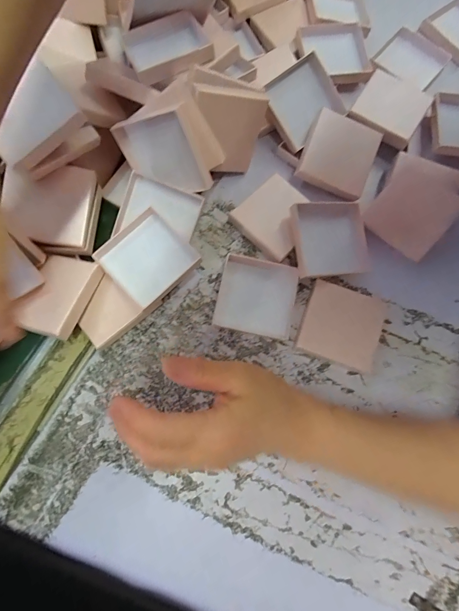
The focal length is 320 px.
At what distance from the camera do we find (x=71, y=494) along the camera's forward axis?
10.83 inches

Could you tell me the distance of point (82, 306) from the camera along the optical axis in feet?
0.946

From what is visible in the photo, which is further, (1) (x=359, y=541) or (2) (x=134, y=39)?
(2) (x=134, y=39)

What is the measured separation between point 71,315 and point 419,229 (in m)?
0.361

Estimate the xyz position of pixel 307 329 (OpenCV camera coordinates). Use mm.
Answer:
(76, 24, 315)

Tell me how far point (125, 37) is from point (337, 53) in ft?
0.860

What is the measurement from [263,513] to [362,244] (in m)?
0.280

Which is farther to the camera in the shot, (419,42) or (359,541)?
(419,42)

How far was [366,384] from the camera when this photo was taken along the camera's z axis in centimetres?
31.6

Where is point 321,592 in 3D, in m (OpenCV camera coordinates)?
(0.083, 0.260, 0.291)

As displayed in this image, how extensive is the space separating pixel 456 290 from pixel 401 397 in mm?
133

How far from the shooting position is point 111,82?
0.284m

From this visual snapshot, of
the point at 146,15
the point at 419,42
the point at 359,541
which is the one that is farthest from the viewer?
the point at 419,42

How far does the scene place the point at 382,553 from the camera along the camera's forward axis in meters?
0.281

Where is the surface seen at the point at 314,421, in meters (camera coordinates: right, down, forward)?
(0.058, 0.080, 0.221)

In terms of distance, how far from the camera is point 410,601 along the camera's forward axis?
0.273 meters

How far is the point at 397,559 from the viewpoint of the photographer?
0.281 m

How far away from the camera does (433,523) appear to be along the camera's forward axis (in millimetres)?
286

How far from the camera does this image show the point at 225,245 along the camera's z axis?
0.344 m

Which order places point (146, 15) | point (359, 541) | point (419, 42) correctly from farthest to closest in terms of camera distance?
point (419, 42) > point (146, 15) > point (359, 541)

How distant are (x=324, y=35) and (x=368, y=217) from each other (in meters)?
0.244

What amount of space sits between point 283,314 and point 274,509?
0.176 m

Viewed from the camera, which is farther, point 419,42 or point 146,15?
point 419,42
